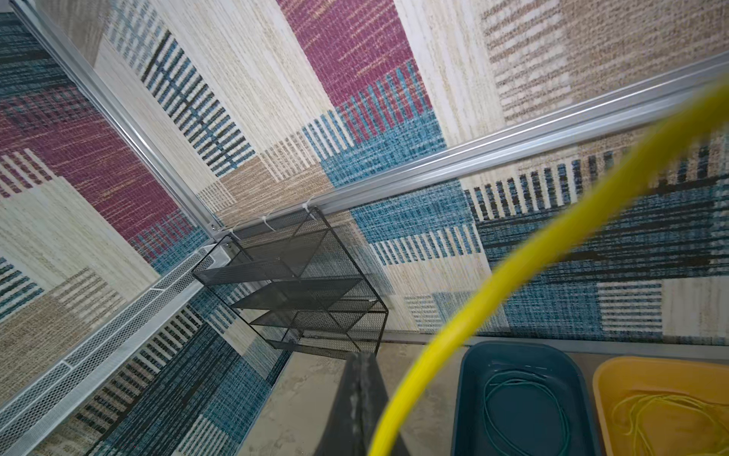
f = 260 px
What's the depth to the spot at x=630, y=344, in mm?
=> 418
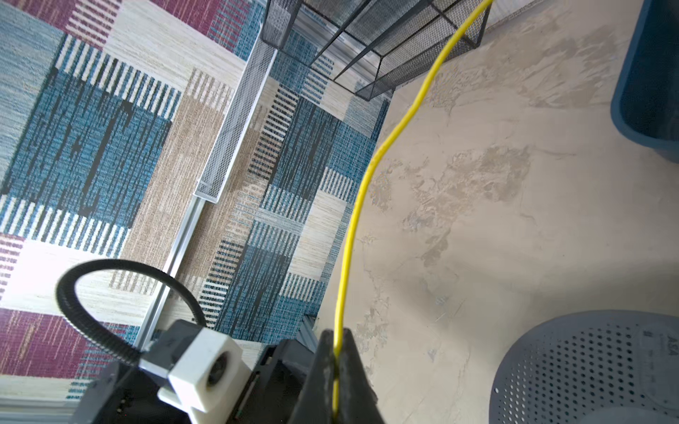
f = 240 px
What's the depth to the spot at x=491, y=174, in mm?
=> 363
